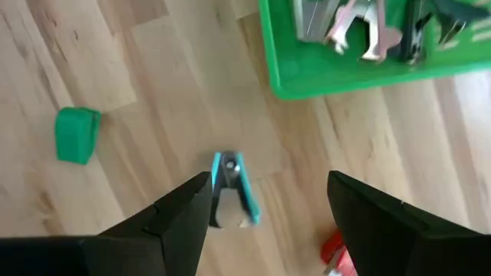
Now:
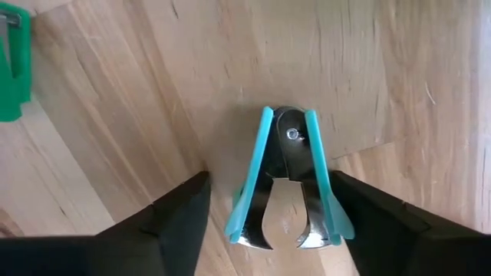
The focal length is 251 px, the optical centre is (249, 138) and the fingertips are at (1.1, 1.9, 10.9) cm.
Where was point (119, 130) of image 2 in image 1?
[138, 169]
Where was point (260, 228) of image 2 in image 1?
[214, 215]
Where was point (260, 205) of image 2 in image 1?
[215, 203]
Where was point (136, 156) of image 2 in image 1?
[146, 182]
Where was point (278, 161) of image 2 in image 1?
[223, 180]
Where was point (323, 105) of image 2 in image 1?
[246, 150]
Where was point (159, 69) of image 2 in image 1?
[161, 136]
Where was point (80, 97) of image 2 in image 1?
[119, 152]
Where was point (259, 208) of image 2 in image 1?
[214, 205]
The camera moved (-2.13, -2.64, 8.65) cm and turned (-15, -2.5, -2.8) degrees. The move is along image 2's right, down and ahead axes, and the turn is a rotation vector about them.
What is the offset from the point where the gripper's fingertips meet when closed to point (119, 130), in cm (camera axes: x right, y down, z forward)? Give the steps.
Same point in image 1: (138, 169)
Lens distortion: small
Without the rotation = (138, 169) rotated by (15, 2.5, 2.8) degrees = (151, 98)
Parallax in x = 151 - 119 = 32 px
Pixels from centre = 151 - 249 = -98 px
Depth = (focal length * move right - pixels from centre * move ahead) / parallax = (251 * (-2.13) - (-98) * 8.65) / 32 = (-534.63 - (-847.7)) / 32 = 313.07 / 32 = 9.8 cm
Right of the camera = (x - centre x) * depth / focal length = (119 - 249) * 9.8 / 251 = -5.1 cm
Down from the camera = (y - centre y) * depth / focal length = (130 - 138) * 9.8 / 251 = -0.3 cm
From the fingertips = (right, down, depth) - fingertips = (-5.1, -0.3, 9.8) - (1.1, 1.9, 10.9) = (-6.2, -2.2, -1.1) cm
Between the fingers? no
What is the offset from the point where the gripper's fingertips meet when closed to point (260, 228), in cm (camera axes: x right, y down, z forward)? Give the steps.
Same point in image 1: (214, 215)
Lens distortion: small
Without the rotation = (214, 215) rotated by (15, 2.5, 2.8) degrees = (224, 145)
Parallax in y = 145 - 228 = -83 px
Pixels from centre = 145 - 138 = 7 px
Depth = (focal length * move down - pixels from centre * move ahead) / parallax = (251 * (-2.64) - 7 * 8.65) / (-83) = (-662.64 - 60.55) / (-83) = -723.19 / (-83) = 8.7 cm
Right of the camera = (x - centre x) * depth / focal length = (260 - 249) * 8.7 / 251 = 0.4 cm
Down from the camera = (y - centre y) * depth / focal length = (228 - 138) * 8.7 / 251 = 3.1 cm
From the fingertips = (right, down, depth) - fingertips = (0.4, 3.1, 8.7) - (1.1, 1.9, 10.9) = (-0.7, 1.2, -2.2) cm
Between the fingers? maybe
